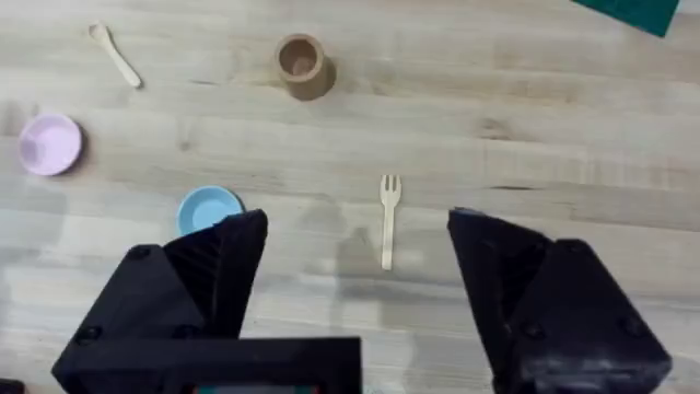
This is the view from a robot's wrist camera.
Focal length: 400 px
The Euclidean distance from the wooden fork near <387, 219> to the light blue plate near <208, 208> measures 217 millimetres.
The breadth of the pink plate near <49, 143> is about 83 millimetres.
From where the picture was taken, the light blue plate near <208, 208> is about 485 millimetres away.
